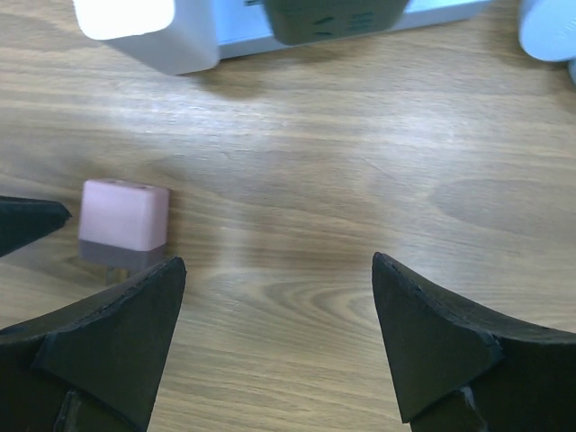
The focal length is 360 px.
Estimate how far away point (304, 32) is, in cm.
14.4
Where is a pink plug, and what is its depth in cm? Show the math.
Pixel: (122, 234)
Opposite edges: (120, 267), (126, 182)
Apparent size = √((126 - 120)² + (267 - 182)²) = 85 px
Actual size ≈ 4.6 cm
Depth = focal length × actual size / apparent size = 360 × 4.6 / 85 = 19.5 cm
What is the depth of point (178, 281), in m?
0.145
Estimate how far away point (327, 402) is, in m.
0.220
